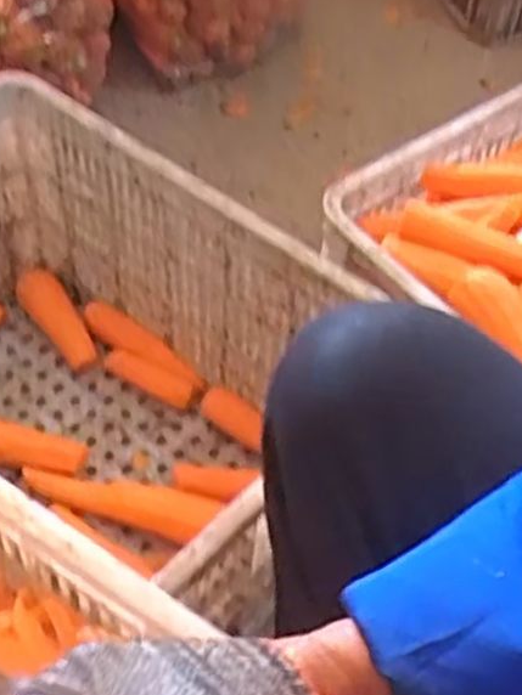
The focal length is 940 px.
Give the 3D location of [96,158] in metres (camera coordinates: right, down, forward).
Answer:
(-0.167, -0.189, 0.975)

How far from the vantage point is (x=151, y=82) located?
4.747ft

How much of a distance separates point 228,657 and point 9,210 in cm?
84.5

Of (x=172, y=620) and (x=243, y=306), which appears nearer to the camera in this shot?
(x=172, y=620)

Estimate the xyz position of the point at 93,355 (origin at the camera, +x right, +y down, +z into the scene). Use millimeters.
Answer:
(-191, 11, 1067)

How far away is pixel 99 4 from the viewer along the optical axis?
128.8cm

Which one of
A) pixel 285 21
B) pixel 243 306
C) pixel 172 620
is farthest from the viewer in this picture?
pixel 285 21

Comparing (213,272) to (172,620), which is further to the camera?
(213,272)

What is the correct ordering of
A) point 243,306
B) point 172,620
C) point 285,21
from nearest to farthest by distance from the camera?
point 172,620 → point 243,306 → point 285,21

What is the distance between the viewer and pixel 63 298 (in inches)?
43.16

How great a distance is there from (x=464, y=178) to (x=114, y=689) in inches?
28.69

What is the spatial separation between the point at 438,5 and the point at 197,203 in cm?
95.7

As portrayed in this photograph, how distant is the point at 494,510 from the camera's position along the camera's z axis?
376mm

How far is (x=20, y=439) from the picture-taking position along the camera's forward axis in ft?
3.165

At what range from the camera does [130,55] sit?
4.702ft

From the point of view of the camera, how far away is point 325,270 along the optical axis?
82.5 centimetres

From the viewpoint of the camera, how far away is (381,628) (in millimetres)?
338

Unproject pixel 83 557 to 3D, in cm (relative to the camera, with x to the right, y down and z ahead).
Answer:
(-11.3, 13.3, 58.3)

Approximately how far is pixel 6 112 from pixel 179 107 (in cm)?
47.8

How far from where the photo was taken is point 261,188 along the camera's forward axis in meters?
1.404

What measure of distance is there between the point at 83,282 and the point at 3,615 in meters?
0.581

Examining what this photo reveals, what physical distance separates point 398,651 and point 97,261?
82.7 cm
